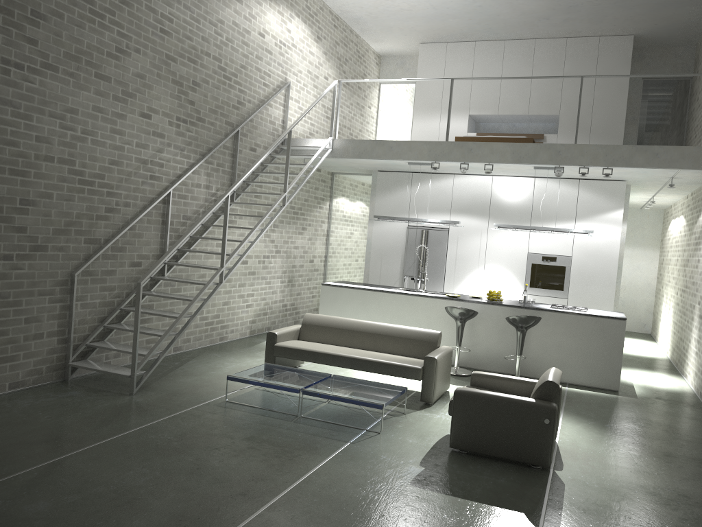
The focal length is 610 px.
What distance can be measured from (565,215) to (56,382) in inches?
308

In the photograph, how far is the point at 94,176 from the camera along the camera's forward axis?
6.49 m

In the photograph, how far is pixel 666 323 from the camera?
1217 centimetres

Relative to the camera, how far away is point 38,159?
5833 mm

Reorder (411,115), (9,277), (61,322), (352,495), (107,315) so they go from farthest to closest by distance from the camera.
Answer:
(411,115) → (107,315) → (61,322) → (9,277) → (352,495)

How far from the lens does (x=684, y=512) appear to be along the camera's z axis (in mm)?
4304

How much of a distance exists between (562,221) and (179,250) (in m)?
6.13

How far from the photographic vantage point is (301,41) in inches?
415

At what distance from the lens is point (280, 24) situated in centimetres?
982

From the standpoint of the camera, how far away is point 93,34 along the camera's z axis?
20.7ft

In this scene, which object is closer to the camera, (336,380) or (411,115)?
(336,380)

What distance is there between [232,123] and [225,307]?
8.89 ft

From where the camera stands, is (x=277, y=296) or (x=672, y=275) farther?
(x=672, y=275)

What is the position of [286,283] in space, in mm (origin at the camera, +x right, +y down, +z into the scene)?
(-1155, 348, 10839)

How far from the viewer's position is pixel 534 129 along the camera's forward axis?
511 inches

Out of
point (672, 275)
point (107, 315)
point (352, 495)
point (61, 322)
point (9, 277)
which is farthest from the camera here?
point (672, 275)

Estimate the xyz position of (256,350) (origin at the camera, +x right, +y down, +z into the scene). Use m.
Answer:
(-1.36, 1.25, 8.72)

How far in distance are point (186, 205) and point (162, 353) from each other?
7.67 ft

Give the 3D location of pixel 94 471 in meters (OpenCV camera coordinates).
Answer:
(-1.76, 1.42, 4.17)

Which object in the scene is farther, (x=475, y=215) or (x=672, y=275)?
(x=672, y=275)

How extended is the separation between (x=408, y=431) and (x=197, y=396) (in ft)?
7.13

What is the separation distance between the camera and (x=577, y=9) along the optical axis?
34.7 feet

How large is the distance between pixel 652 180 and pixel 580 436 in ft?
17.3
